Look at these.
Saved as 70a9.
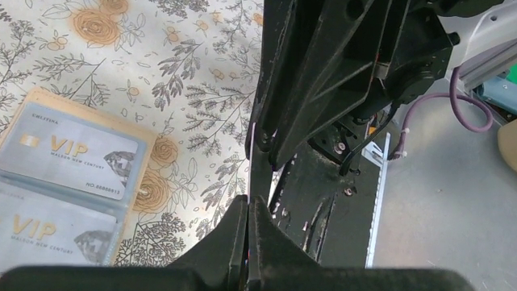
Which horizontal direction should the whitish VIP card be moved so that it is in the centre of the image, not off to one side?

Right.

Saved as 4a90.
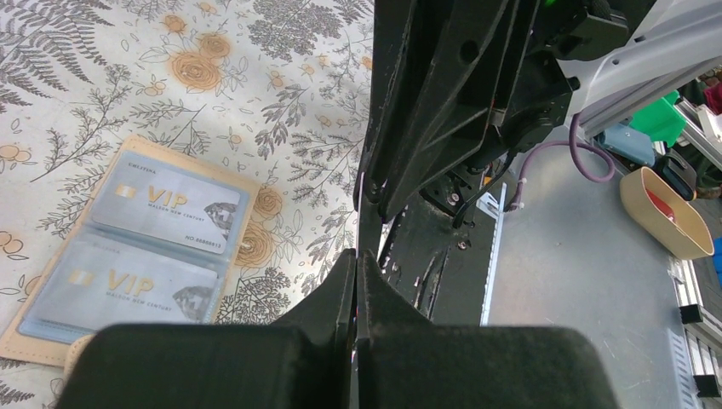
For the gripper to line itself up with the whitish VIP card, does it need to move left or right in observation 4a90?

Left.

